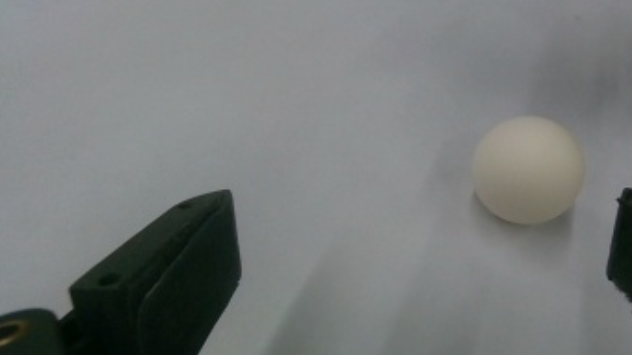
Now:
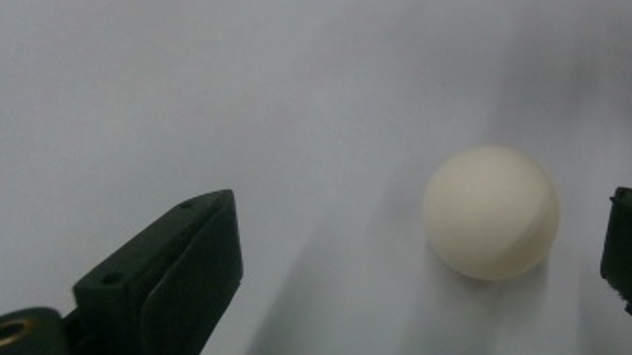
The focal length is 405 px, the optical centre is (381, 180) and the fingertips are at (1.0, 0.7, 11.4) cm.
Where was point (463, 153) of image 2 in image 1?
[508, 120]
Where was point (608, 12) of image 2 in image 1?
[627, 33]
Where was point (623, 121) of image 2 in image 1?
out of view
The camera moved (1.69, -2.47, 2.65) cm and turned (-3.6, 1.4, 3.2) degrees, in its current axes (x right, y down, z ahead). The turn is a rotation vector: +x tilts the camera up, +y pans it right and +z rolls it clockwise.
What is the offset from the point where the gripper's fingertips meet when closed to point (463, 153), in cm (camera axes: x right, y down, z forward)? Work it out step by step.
Match in image 1: (508, 120)
Lens distortion: small
With the camera's turn undone = (508, 120) rotated by (3.6, -1.4, -3.2) degrees = (494, 87)
Shift in y = 87 - 153 = -66 px
Pixels from centre = 87 - 180 = -93 px
Depth = (focal length * move down - pixels from centre * move ahead) / shift = (405 * (-2.47) - (-93) * 2.65) / (-66) = (-1000.35 - (-246.45)) / (-66) = -753.9 / (-66) = 11.4 cm
Right of the camera = (x - centre x) * depth / focal length = (463 - 381) * 11.4 / 405 = 2.3 cm
Down from the camera = (y - centre y) * depth / focal length = (153 - 180) * 11.4 / 405 = -0.8 cm
Offset = (right, down, depth) - fingertips = (2.3, -0.8, 11.4) - (1.0, 0.7, 11.4) = (1.3, -1.5, 0.0) cm
Between the fingers? maybe
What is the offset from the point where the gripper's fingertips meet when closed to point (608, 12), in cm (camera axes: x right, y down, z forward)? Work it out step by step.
Match in image 1: (627, 33)
Lens distortion: small
With the camera's turn undone = (627, 33) rotated by (3.6, -1.4, -3.2) degrees = (611, -8)
Shift in y = -8 - 12 = -20 px
Pixels from centre = -8 - 180 = -188 px
Depth = (focal length * move down - pixels from centre * move ahead) / shift = (405 * (-2.47) - (-188) * 2.65) / (-20) = (-1000.35 - (-498.2)) / (-20) = -502.15 / (-20) = 25.1 cm
Right of the camera ~ 14.3 cm
Down from the camera ~ -10.6 cm
Offset = (right, down, depth) - fingertips = (14.3, -10.6, 25.1) - (1.0, 0.7, 11.4) = (13.3, -11.3, 13.7) cm
Between the fingers? no
